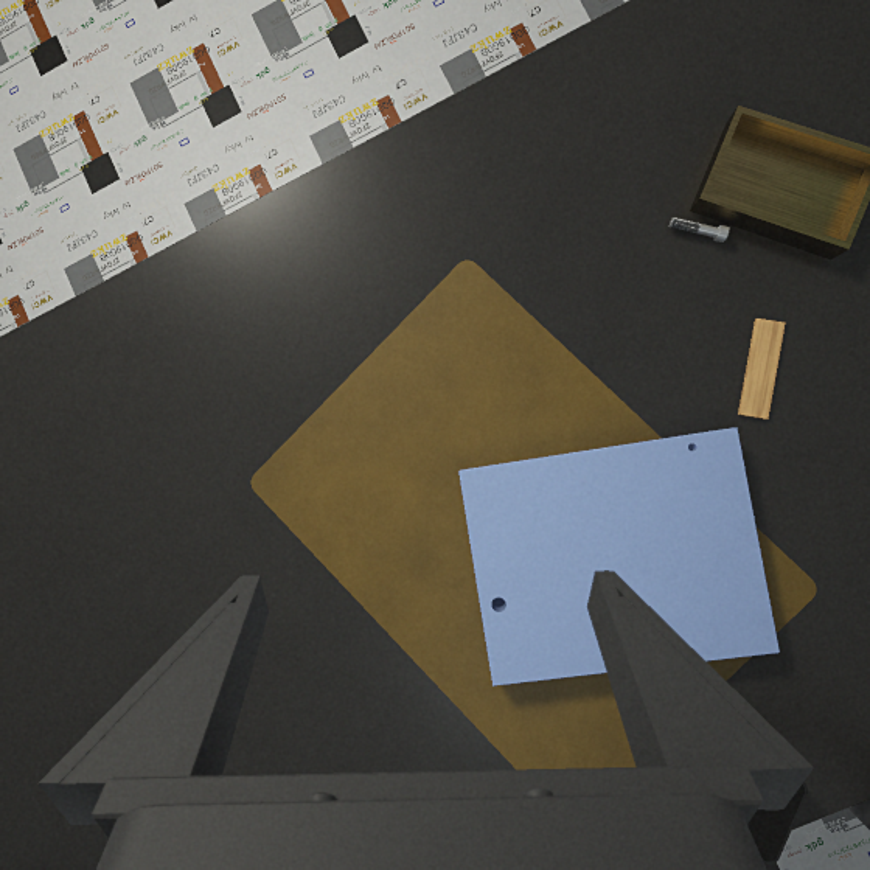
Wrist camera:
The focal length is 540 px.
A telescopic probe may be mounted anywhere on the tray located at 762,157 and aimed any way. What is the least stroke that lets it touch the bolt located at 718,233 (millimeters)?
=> 6
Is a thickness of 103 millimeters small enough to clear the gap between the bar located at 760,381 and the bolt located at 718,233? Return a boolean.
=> false
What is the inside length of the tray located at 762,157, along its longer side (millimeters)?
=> 108
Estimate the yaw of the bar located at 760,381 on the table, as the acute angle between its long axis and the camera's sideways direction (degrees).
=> 79
